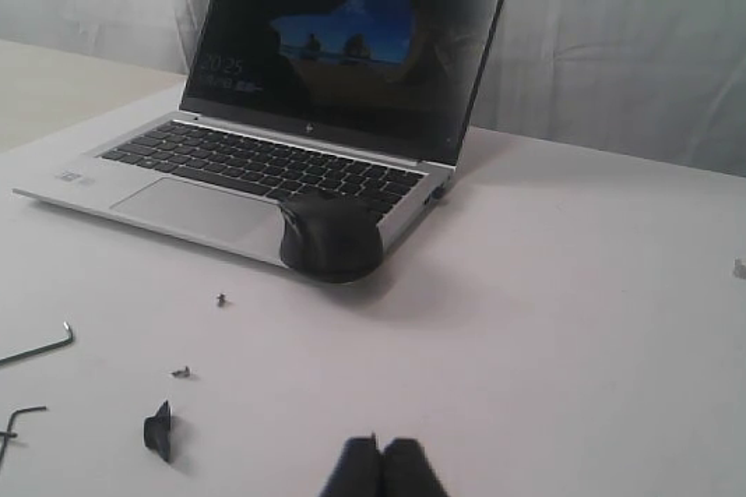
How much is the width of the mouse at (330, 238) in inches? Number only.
2.6
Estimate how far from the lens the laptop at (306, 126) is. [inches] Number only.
25.5
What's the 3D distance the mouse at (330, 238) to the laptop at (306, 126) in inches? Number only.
9.6
